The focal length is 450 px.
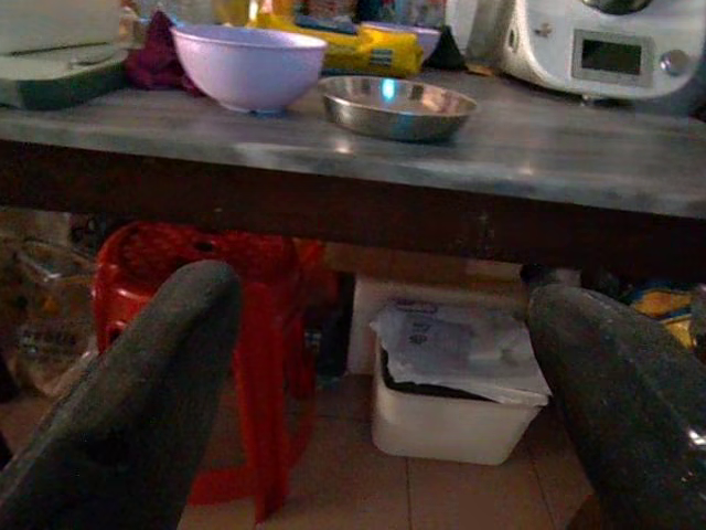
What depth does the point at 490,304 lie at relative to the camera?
944 mm

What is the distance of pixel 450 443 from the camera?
2.937ft

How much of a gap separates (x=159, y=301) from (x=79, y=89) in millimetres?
413

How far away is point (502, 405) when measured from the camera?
814mm

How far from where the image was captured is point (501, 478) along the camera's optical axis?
36.32 inches

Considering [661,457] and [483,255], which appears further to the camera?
[483,255]

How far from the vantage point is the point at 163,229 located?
0.717m

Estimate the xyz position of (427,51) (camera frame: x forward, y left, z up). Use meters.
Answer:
(0.780, -0.121, 0.374)

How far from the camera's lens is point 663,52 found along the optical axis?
69.3 centimetres

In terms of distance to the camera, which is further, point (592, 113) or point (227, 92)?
point (592, 113)

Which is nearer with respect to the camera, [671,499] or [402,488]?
[671,499]

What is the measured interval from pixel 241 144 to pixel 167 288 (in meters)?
0.293

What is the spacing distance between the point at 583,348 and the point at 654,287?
34.64 inches

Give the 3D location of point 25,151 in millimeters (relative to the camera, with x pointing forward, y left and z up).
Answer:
(384, 288, 98)

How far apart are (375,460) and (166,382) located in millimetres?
945

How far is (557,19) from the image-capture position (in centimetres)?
70.1

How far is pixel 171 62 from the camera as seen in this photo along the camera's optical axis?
1.571ft

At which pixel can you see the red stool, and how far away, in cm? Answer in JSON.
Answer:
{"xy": [261, 375], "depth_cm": 65.6}
